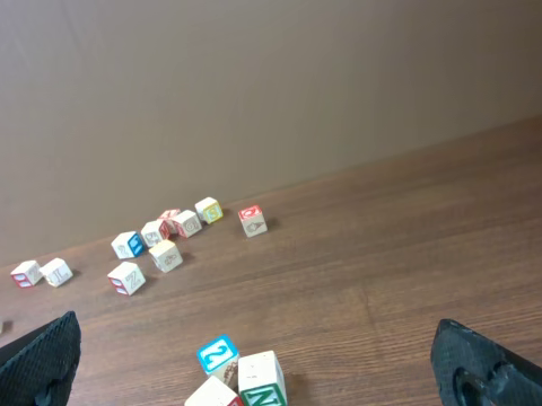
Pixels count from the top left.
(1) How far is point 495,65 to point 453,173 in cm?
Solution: 19.5 cm
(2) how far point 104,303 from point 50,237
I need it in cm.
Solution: 28.0 cm
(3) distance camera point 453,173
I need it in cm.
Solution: 51.6 cm
